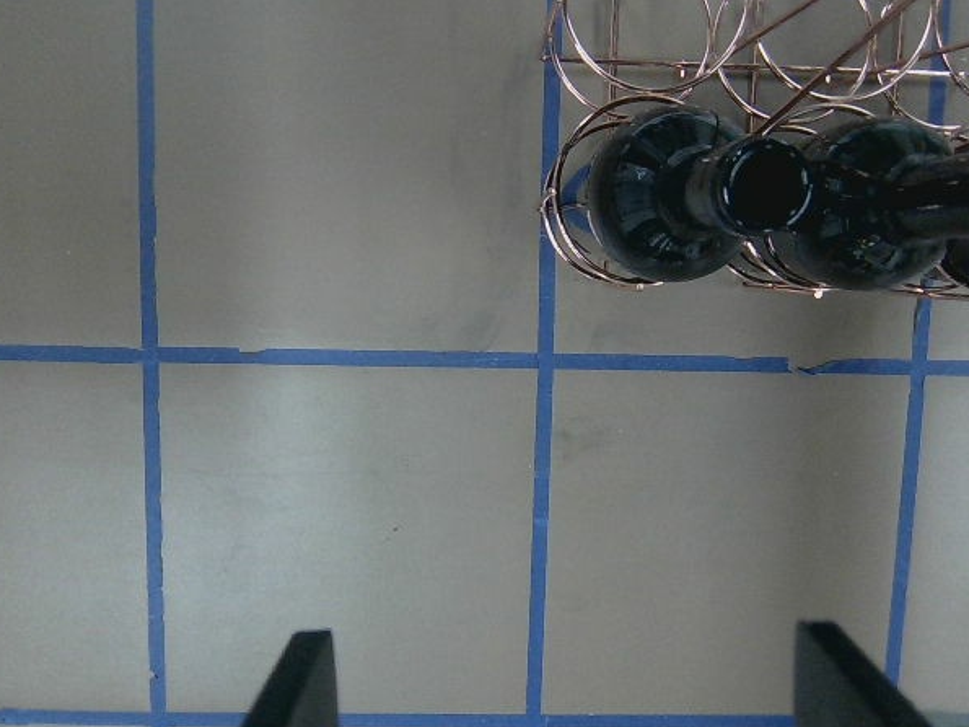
Give the pixel coordinates of any end bottle. 671,193
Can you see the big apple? nope
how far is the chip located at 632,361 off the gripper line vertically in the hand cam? not in the image
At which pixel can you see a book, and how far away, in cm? not in view
